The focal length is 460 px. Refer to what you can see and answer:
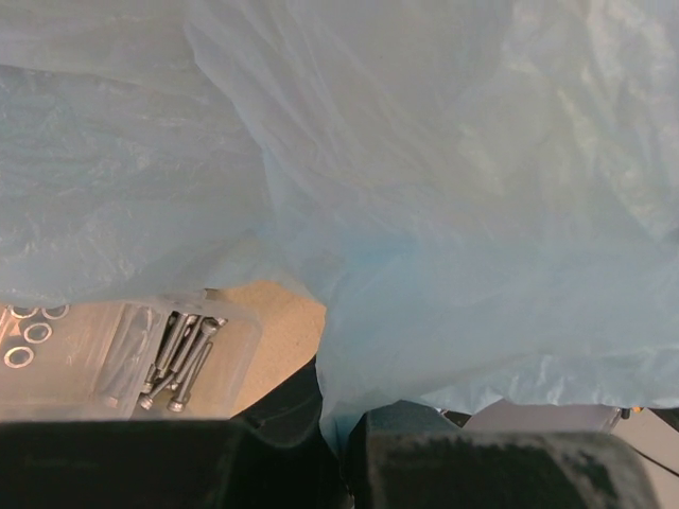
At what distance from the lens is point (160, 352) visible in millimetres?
219

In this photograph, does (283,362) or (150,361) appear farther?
(283,362)

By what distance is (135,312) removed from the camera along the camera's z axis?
8.32 inches

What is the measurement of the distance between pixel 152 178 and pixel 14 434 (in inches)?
4.32

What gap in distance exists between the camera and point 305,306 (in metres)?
0.279

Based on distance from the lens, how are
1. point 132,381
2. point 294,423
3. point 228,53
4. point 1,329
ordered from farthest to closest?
point 132,381, point 1,329, point 228,53, point 294,423

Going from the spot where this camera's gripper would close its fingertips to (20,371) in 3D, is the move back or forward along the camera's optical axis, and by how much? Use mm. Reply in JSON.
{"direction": "forward", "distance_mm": 46}

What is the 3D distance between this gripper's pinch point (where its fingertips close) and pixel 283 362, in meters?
0.143

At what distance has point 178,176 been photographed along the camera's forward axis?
0.136 meters

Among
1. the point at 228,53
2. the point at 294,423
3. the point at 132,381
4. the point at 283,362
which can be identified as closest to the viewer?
the point at 294,423

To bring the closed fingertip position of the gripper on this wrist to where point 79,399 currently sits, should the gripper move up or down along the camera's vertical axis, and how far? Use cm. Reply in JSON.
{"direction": "down", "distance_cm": 3.8}

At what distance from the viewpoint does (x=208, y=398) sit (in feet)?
0.825

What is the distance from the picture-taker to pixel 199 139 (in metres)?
0.132

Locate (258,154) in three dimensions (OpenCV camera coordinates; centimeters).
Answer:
(-2.3, -2.8, 13.2)

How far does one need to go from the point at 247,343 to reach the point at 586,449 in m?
0.238

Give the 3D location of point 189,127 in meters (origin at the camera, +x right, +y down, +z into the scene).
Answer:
(-0.041, -0.035, 0.131)

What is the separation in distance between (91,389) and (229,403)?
74mm

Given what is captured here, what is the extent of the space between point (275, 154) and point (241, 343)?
0.148 metres

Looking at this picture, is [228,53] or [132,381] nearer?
[228,53]

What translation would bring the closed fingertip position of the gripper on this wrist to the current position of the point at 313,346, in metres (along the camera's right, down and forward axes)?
(-0.022, 0.033, 0.143)

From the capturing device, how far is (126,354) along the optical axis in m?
0.213

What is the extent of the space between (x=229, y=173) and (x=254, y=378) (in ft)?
0.541

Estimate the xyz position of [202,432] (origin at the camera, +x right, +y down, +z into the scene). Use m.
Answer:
(-0.010, 0.013, 0.033)

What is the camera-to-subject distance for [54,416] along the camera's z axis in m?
0.206

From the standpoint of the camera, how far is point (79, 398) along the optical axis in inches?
8.28

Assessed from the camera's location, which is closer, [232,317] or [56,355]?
[56,355]
